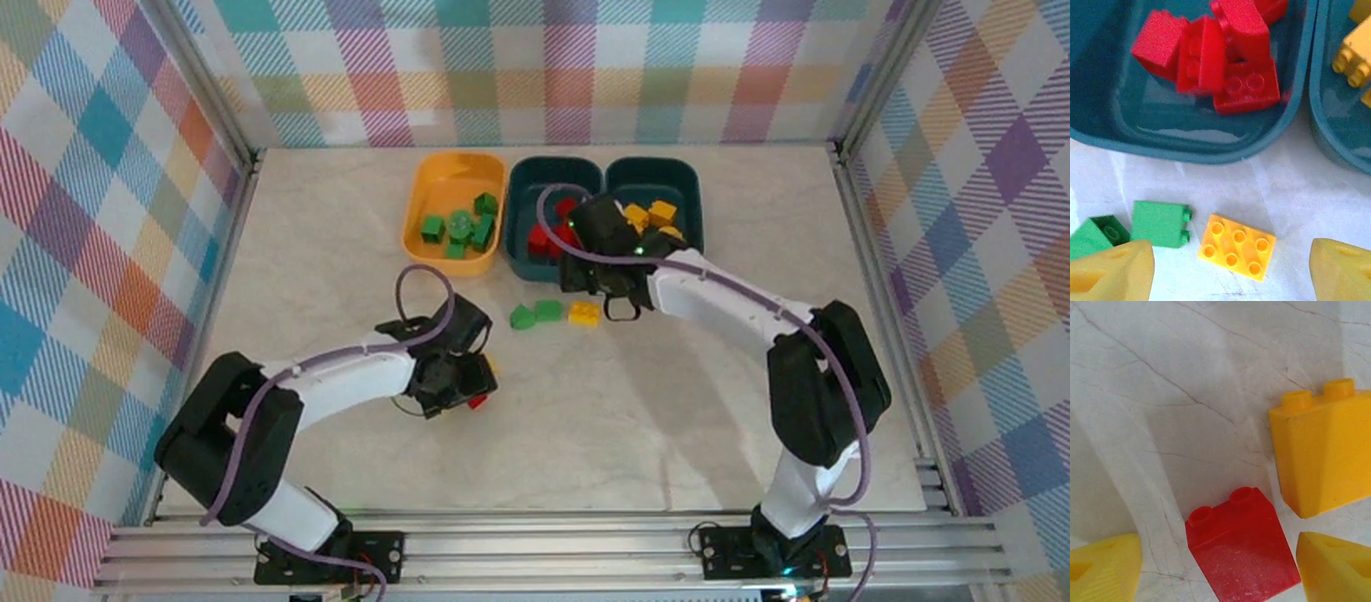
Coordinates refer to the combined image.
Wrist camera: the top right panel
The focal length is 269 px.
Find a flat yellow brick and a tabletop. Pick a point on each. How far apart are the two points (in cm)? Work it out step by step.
Flat yellow brick: at (1236, 246), depth: about 18.2 cm
Tabletop: at (1339, 192), depth: about 19.9 cm
Offset across the image: about 8.4 cm
Depth offset = 19.9 - 18.2 = 1.7 cm
Total distance = sqrt(offset across the image^2 + depth offset^2) = sqrt(8.4^2 + 1.7^2) = 8.6 cm
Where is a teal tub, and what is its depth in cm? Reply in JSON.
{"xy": [1073, 103], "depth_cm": 18.3}
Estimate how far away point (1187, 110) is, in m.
0.222
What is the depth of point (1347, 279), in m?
0.065
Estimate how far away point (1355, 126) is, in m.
0.203
